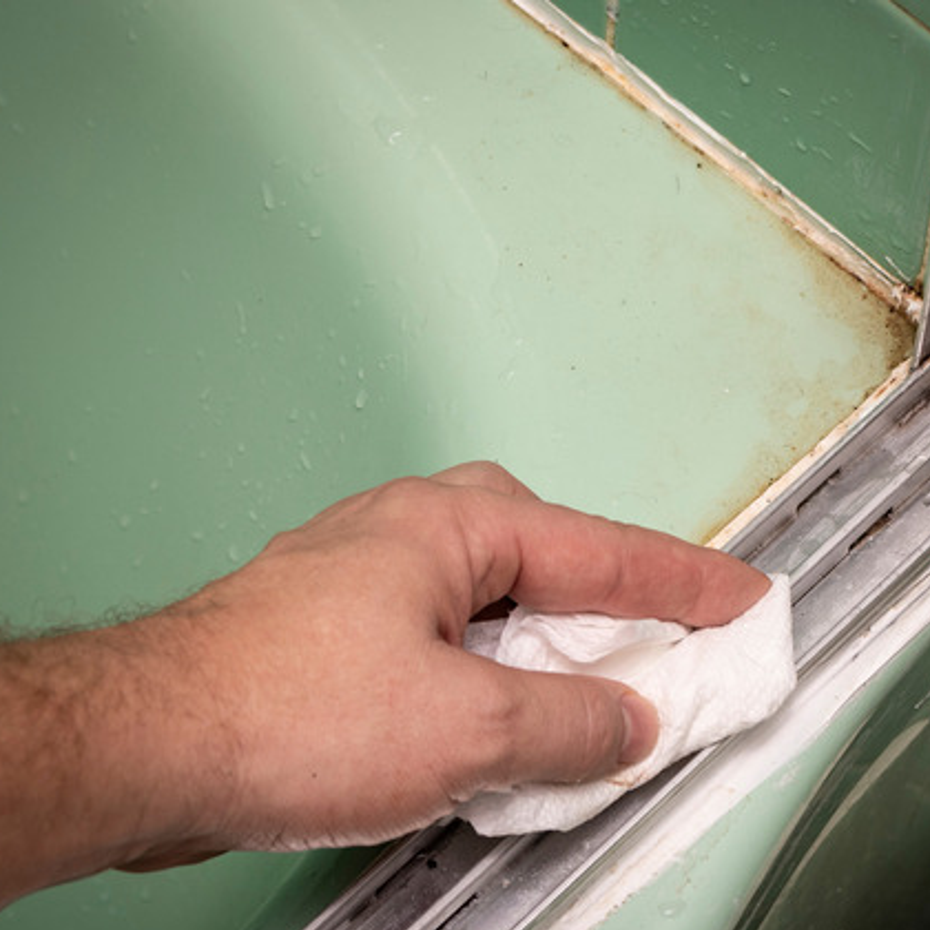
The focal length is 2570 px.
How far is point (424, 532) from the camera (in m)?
0.784
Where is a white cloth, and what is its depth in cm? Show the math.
Position in the image: (660, 674)
Opposite edges: (457, 811), (789, 625)
Apparent size = √((789 - 457)² + (811 - 625)²) = 381 px
True size ≈ 12.1 cm
Depth = focal length · true size / apparent size = 2570 · 12.1 / 381 = 81.6 cm
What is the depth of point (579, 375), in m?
0.913
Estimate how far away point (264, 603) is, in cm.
76.7
